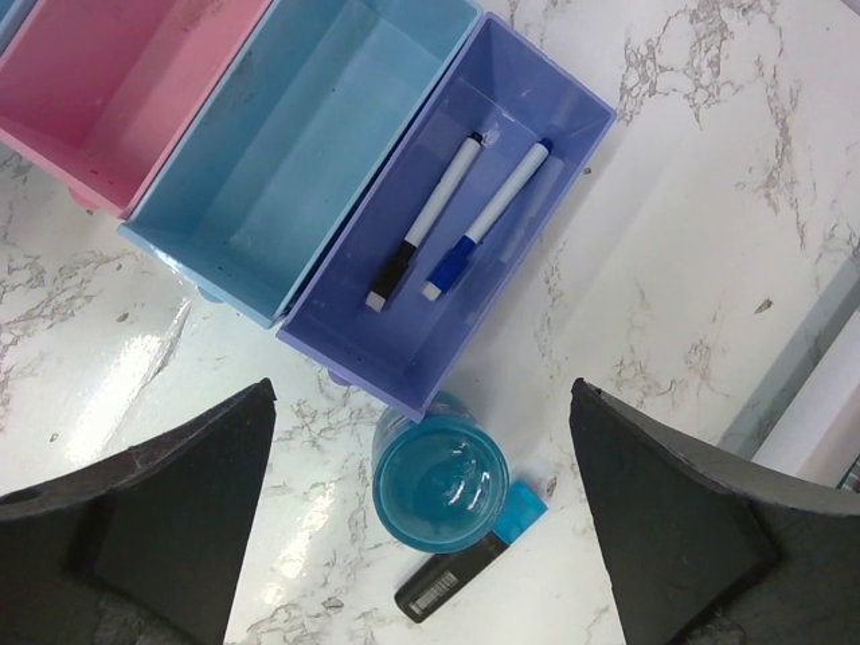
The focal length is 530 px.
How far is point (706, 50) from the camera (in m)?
0.309
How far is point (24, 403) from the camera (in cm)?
29.0
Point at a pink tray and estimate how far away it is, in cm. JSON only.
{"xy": [105, 79], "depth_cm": 26.5}
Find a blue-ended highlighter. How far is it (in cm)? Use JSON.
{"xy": [449, 269], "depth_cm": 29.1}
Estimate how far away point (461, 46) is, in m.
0.225
